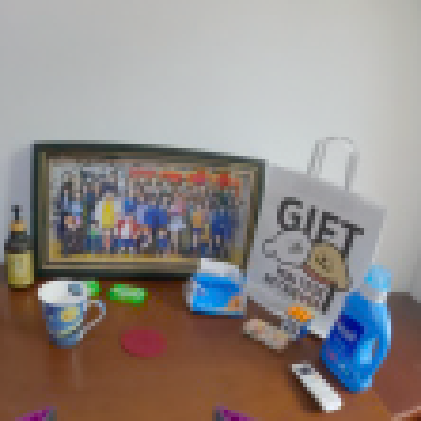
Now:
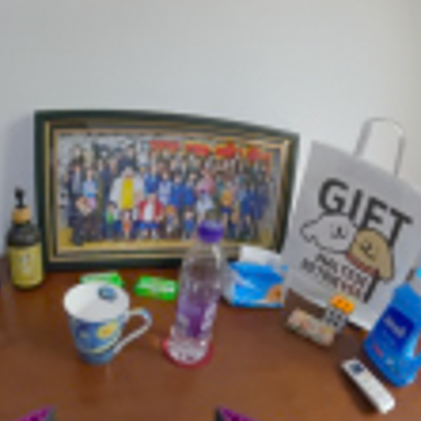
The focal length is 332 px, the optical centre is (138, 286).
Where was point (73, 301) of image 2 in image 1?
[47, 291]
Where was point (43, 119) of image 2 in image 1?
[40, 149]
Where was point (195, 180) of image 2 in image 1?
[168, 203]
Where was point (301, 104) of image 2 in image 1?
[272, 133]
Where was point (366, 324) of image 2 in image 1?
[322, 332]
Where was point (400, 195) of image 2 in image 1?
[351, 207]
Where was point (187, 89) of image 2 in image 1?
[163, 123]
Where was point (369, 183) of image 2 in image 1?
[322, 199]
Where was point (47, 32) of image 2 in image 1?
[45, 75]
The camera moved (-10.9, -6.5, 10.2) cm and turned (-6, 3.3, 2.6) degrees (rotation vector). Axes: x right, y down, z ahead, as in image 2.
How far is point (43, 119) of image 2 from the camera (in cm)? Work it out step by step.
Match in image 1: (40, 149)
Lens distortion: too large to triangulate
Depth ~ 56.4 cm
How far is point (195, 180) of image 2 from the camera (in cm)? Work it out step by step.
Match in image 1: (168, 203)
Lens distortion: too large to triangulate
Depth ~ 70.1 cm
